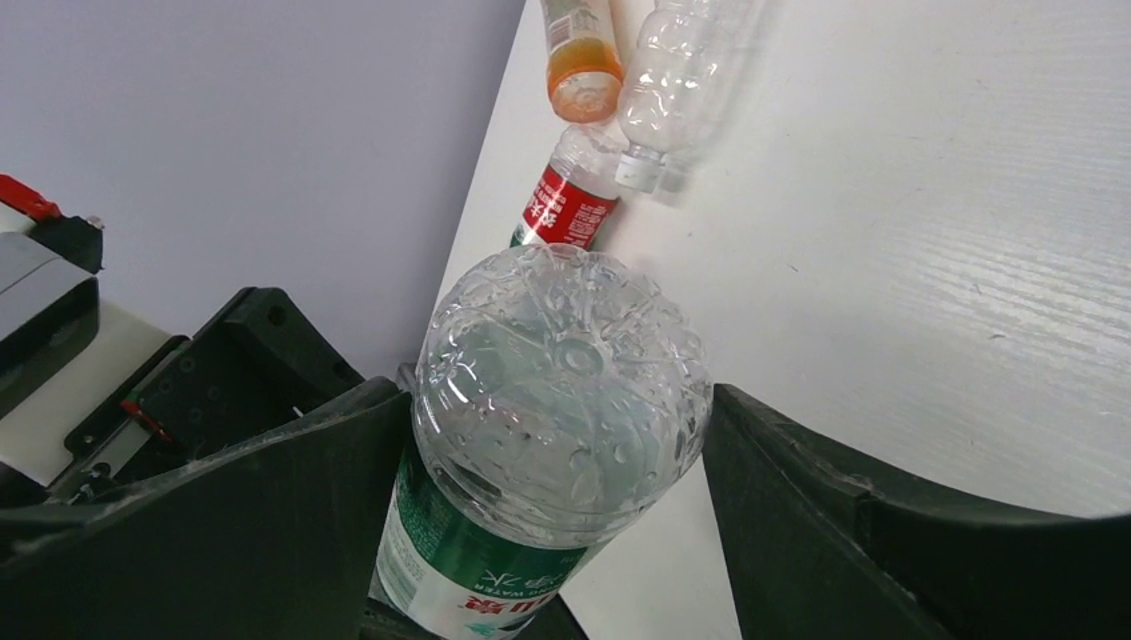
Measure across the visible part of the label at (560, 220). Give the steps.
Real size ~ 6.0 cm
Edges: (526, 204), (593, 236)
Apparent size = sqrt((593 - 526)**2 + (236 - 204)**2) = 74 px
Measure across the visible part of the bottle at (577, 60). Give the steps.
Real size ~ 5.7 cm
Edges: (548, 63), (617, 58)
Apparent size = sqrt((617 - 548)**2 + (63 - 58)**2) = 69 px
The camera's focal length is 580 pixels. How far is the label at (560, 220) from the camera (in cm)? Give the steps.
Distance = focal length * real size / apparent size = 580 * 6.0 / 74 = 47.0 cm
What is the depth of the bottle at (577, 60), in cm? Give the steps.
Distance = focal length * real size / apparent size = 580 * 5.7 / 69 = 47.9 cm
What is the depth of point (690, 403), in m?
0.127
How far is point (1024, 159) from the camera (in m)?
0.246
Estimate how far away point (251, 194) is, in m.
0.666
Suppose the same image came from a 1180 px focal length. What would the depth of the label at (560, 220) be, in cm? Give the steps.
Distance = focal length * real size / apparent size = 1180 * 6.0 / 74 = 95.7 cm
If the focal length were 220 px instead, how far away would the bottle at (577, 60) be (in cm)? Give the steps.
Distance = focal length * real size / apparent size = 220 * 5.7 / 69 = 18.2 cm
